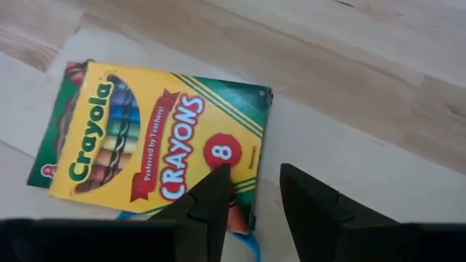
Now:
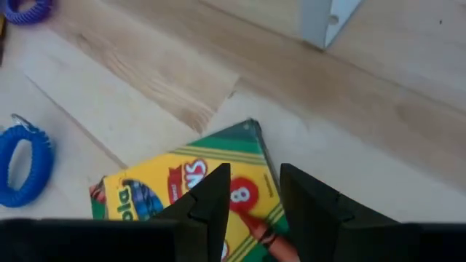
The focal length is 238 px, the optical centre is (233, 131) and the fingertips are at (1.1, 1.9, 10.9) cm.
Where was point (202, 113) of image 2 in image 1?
[45, 51]
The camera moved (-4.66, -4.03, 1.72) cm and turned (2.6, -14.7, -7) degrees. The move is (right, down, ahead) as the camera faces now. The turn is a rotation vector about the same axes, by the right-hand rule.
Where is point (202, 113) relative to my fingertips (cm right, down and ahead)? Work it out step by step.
Match in image 1: (45, 51)
Lens distortion: small
With the camera's turn undone = (45, 51) rotated by (-2.6, 14.7, 7) degrees = (139, 58)
Shift in x = 139 - 202 = -63 px
Pixels from centre = 139 - 233 = -94 px
Depth = (focal length * move right - pixels from centre * move ahead) / shift = (238 * (-4.66) - (-94) * 1.72) / (-63) = (-1109.08 - (-161.68)) / (-63) = -947.4 / (-63) = 15.0 cm
Right of the camera = (x - centre x) * depth / focal length = (202 - 233) * 15.0 / 238 = -2.0 cm
Down from the camera = (y - centre y) * depth / focal length = (113 - 131) * 15.0 / 238 = -1.1 cm
Offset = (right, down, depth) - fingertips = (-2.0, -1.1, 15.0) - (1.1, 1.9, 10.9) = (-3.1, -3.0, 4.1) cm
Between the fingers? no
